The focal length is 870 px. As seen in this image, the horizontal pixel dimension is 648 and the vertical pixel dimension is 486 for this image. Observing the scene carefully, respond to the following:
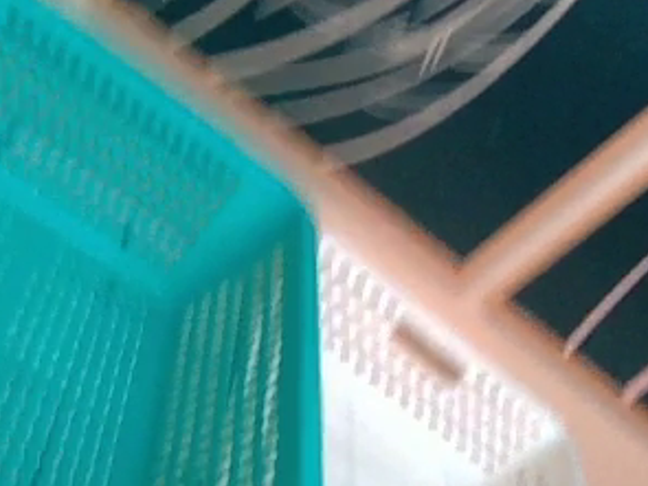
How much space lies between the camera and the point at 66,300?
483 mm

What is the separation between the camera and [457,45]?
55.1 cm

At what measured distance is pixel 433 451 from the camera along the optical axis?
65.7 centimetres

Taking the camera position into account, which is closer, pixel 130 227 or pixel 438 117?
pixel 130 227

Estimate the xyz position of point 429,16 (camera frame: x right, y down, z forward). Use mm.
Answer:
(62, -137, 541)

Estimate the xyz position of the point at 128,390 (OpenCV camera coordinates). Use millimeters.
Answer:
(-108, 81, 469)

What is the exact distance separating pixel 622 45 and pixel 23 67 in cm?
35.9

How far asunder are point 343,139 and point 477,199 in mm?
103

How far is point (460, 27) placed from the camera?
54.5 centimetres

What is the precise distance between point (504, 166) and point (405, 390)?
0.176m

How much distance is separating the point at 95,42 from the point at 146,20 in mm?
60

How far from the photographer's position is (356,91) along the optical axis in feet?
1.861

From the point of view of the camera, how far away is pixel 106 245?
531 millimetres

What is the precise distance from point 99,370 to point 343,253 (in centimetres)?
19.9

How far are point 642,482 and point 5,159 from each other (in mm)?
583

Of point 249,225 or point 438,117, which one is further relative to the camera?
point 438,117

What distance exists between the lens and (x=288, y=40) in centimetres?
54.8

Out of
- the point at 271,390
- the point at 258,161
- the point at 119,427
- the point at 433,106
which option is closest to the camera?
the point at 271,390

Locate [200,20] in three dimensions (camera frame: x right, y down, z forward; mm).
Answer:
(-77, -137, 540)

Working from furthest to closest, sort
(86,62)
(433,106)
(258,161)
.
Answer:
(433,106)
(258,161)
(86,62)

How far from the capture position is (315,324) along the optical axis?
450 mm

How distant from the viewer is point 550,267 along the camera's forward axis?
64.2 cm

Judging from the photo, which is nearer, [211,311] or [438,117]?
[211,311]
